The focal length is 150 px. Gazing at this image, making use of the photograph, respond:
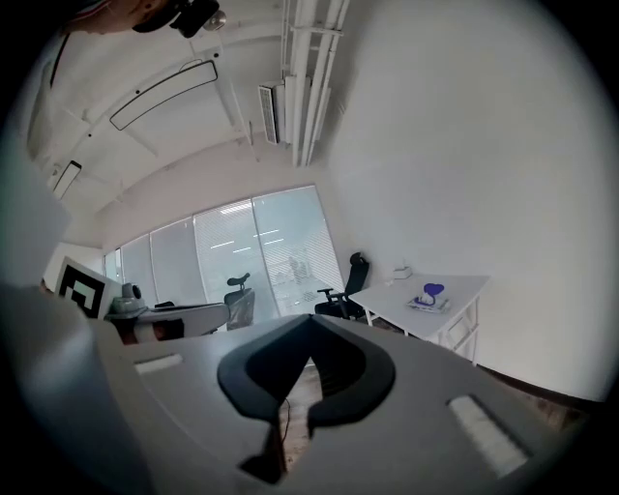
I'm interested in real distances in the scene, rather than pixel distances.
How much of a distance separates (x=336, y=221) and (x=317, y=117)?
1.444 meters

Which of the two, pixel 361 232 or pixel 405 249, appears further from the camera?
pixel 361 232

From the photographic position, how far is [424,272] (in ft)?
3.121

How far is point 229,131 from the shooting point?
1751mm

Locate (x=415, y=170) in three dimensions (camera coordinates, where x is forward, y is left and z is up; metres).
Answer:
(0.807, -0.699, 0.495)

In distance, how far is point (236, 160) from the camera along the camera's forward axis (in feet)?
7.030

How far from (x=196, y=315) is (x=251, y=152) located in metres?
2.829

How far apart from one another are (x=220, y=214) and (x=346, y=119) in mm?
2152

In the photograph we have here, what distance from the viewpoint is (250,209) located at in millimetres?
2087

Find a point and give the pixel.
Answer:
(311, 318)

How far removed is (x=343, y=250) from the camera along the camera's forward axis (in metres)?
2.156

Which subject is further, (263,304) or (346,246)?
(346,246)

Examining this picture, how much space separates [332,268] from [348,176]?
129.7 centimetres

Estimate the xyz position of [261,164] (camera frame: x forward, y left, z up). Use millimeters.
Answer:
(2195, 845, 1320)

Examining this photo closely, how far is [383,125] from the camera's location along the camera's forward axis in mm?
905

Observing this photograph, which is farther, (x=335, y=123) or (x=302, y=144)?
(x=302, y=144)

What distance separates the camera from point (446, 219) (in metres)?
0.690

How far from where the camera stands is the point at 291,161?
2.275m

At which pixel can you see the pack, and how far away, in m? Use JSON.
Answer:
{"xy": [427, 299], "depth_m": 0.527}
